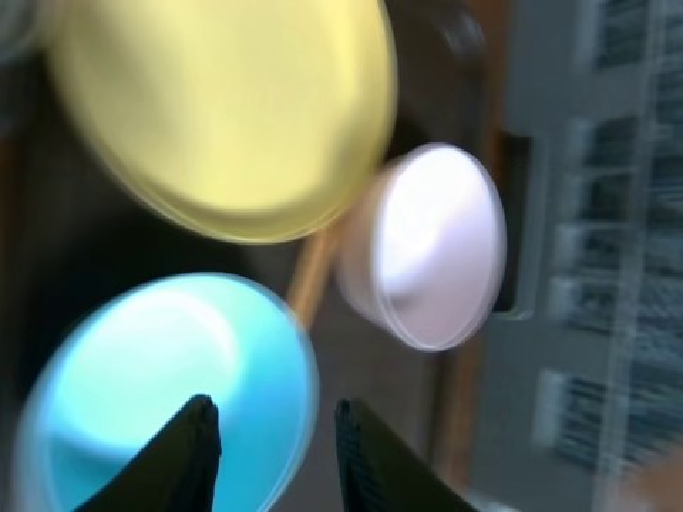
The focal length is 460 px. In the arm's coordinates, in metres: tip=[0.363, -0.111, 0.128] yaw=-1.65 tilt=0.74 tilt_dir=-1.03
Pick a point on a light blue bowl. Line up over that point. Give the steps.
Light blue bowl: pixel (197, 334)
Going straight down, the gripper lands at: (90, 319)
Offset right in the picture ≈ 0.050 m
Offset up in the picture ≈ -0.012 m
Picture right, in the arm's axes = (cos(yaw), sin(yaw)) = (cos(-1.65), sin(-1.65)) = (-0.079, -0.997)
Picture up, in the arm's axes = (-sin(yaw), cos(yaw)) = (0.997, -0.079)
Move = offset right * picture right + offset up * picture up = 0.050 * (-0.079, -0.997) + (-0.012) * (0.997, -0.079) = (-0.016, -0.049) m
Target = tip + move = (0.363, -0.111) + (-0.016, -0.049) = (0.347, -0.160) m
Length of the move = sqrt((-0.016)^2 + (-0.049)^2) = 0.052 m
Lined up to begin with (within 0.02 m)? 0.052 >= 0.02, so no
